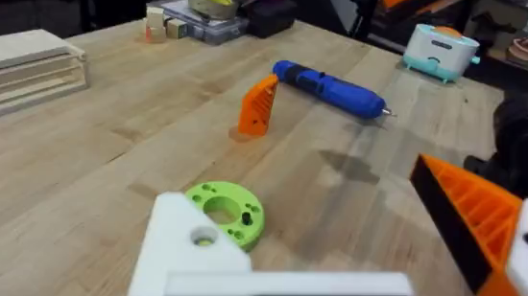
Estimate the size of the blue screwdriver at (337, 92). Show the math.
Physical span: about 22.3 cm
Opposite edges: (273, 69), (394, 114)
Apparent span = sqrt((394 - 273)^2 + (114 - 69)^2) = 129 px
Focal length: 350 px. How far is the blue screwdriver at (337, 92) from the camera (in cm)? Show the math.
Distance = focal length * physical span / apparent span = 350 * 22.3 / 129 = 60.5 cm
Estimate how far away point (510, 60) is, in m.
1.285
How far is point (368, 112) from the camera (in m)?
0.566
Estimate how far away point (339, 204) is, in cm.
41.2
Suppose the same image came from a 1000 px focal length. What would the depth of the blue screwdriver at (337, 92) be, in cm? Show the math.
Distance = focal length * physical span / apparent span = 1000 * 22.3 / 129 = 172.9 cm
